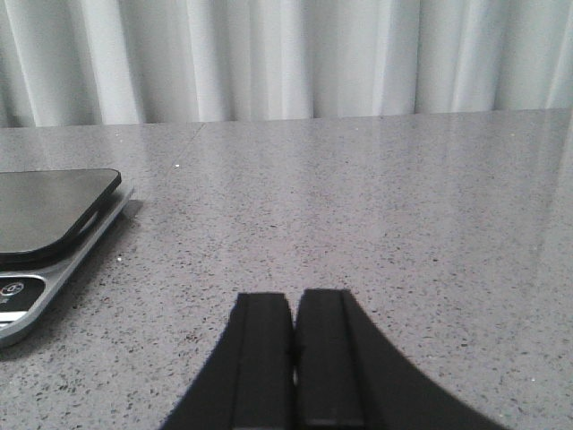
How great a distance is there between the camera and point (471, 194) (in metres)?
0.40

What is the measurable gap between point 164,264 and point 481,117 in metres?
0.53

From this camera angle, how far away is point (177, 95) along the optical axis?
2.304 ft

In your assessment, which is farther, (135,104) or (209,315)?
(135,104)

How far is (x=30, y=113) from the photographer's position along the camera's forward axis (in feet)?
2.37

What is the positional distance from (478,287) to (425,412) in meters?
0.24

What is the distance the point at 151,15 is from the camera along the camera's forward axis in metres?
0.65

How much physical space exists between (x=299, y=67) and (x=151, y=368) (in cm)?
53.4

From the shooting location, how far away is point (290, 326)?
9.4 cm

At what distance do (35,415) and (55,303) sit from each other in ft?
0.29

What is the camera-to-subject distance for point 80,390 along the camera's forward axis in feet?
0.70

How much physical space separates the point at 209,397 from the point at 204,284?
8.82 inches

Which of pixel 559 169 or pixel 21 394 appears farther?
pixel 559 169

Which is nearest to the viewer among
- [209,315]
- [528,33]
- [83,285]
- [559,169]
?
[209,315]

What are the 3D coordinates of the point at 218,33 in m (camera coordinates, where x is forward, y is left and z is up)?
(0.646, 0.094, 0.249)

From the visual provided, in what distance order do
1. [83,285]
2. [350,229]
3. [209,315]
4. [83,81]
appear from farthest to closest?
[83,81] → [350,229] → [83,285] → [209,315]

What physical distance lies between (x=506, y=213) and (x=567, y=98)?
17.10 inches

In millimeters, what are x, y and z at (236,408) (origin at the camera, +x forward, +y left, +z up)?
(69, 7, -32)

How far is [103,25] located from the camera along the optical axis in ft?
2.08

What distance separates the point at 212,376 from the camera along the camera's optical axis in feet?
0.25

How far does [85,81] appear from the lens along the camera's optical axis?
2.306 feet

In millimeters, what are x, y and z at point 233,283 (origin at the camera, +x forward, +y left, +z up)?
(289, 33, -52)
